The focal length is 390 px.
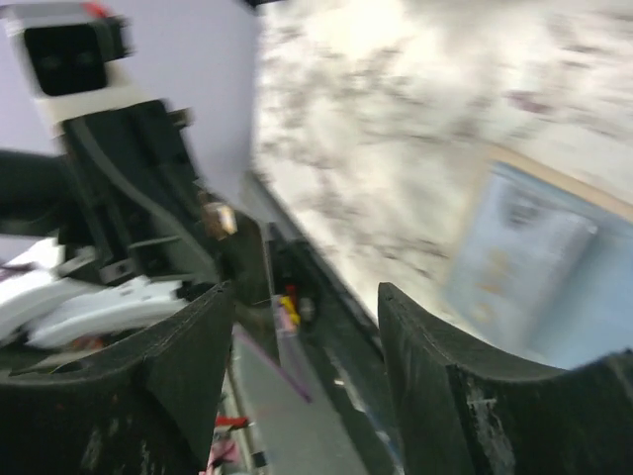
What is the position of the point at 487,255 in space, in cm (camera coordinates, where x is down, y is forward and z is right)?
(0.8, 21.0, 9.1)

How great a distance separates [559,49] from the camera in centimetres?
17.9

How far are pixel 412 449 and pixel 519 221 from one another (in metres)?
0.139

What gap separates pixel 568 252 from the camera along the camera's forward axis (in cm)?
17.2

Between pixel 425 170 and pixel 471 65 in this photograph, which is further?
pixel 425 170

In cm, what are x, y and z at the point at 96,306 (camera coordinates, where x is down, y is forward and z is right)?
(7.8, 45.2, -26.3)

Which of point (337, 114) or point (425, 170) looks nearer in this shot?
point (425, 170)

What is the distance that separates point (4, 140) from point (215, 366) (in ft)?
2.241

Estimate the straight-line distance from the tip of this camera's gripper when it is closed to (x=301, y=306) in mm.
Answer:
373

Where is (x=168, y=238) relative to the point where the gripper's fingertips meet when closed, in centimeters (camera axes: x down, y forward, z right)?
(-2.0, 6.0, -7.6)

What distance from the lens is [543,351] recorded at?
192 mm

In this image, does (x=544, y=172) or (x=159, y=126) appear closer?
(x=544, y=172)

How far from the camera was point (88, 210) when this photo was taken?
0.219 metres

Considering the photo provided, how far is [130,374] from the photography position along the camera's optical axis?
0.068 m

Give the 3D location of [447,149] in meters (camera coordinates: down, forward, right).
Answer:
(-0.059, 0.252, 0.083)

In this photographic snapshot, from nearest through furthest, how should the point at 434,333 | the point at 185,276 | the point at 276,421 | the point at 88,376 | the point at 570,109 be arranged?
1. the point at 88,376
2. the point at 434,333
3. the point at 570,109
4. the point at 185,276
5. the point at 276,421

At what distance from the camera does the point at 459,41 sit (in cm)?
23.3

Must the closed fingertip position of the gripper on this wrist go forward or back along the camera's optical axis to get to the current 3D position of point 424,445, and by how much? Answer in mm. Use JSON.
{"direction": "back", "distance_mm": 69}

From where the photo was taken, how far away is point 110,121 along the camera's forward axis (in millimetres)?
213

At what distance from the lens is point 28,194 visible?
23.7 centimetres

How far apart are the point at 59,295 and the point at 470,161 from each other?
0.413 m

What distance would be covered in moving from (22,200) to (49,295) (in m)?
0.198

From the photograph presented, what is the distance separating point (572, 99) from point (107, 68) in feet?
0.809

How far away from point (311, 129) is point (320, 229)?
0.382 feet

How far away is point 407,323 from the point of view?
0.327 ft

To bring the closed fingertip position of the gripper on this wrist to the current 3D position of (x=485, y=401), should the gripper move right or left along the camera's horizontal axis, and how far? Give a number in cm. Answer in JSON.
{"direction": "right", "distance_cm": 2.8}

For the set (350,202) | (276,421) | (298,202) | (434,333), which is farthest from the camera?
(276,421)
